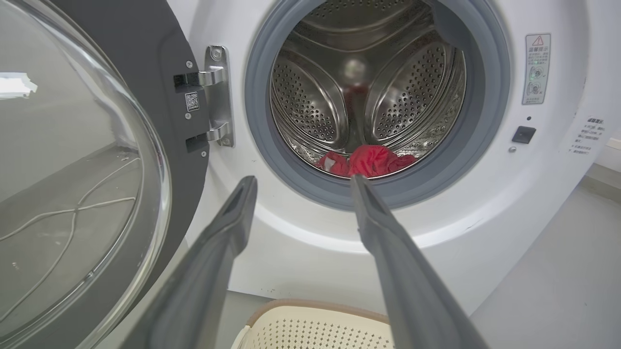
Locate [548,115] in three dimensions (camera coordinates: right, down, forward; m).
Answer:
(0.306, -0.067, 0.291)

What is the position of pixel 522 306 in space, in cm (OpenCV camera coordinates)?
(57.1, 36.9, 60.6)

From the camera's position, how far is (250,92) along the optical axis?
33.2 centimetres

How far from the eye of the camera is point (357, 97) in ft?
2.280

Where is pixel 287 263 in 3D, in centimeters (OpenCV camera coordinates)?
(-4.2, 19.2, 48.0)

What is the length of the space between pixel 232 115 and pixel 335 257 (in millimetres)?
313

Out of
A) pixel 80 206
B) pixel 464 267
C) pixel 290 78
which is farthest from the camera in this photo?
pixel 290 78

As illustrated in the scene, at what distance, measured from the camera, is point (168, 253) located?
316 millimetres

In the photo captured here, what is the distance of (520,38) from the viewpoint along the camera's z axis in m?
0.256

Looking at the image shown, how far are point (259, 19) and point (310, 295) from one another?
531 mm

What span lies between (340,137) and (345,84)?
0.167 m

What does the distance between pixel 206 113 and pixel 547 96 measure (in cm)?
42.6

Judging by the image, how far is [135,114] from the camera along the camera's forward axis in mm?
172

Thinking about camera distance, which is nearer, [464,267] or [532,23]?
[532,23]

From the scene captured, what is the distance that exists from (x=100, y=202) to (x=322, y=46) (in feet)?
1.912

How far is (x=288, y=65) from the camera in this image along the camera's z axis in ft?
2.215

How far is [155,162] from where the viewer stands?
0.192 m

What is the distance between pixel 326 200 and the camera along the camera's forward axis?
1.350 feet

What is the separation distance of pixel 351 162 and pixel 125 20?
461 millimetres

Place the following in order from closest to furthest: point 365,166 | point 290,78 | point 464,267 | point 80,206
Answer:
point 80,206 < point 464,267 < point 365,166 < point 290,78

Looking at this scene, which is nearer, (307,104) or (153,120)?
(153,120)

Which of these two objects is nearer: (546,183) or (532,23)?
(532,23)

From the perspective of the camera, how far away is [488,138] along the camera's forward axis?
0.317m
